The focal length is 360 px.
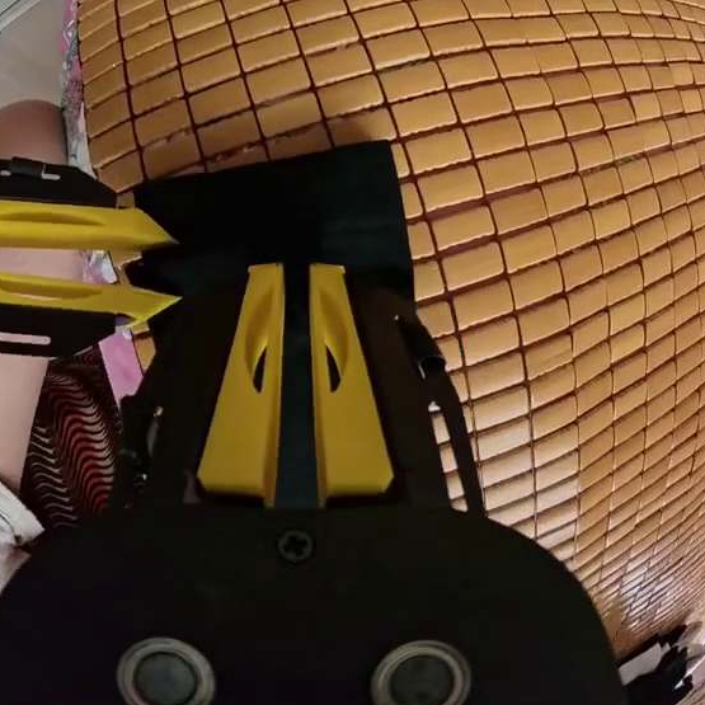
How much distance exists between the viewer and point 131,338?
230 millimetres

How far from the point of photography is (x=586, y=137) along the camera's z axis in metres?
0.197

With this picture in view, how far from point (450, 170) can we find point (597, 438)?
239 mm

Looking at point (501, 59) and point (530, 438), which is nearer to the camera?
point (501, 59)

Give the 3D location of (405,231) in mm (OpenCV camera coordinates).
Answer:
(34, -72, 210)

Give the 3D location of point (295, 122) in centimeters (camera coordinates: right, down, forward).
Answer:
(-3.2, -13.5, 18.0)

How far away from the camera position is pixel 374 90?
0.588 ft

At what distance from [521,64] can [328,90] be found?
0.142 meters

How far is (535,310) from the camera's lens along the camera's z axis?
22.4 centimetres

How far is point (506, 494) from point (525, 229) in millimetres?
192

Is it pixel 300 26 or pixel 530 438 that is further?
pixel 530 438

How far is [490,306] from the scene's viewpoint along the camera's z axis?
22.0 cm

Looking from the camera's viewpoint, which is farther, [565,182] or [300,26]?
[565,182]

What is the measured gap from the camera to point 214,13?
15.6 centimetres

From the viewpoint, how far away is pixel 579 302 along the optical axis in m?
0.226

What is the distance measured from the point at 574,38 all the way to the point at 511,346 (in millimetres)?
244

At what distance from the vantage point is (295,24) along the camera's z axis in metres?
0.164

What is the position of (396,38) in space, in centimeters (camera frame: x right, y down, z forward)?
(3.7, -19.7, 17.1)

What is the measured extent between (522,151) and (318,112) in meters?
0.137

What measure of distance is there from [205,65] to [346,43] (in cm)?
9.6

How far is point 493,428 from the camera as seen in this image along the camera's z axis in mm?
242
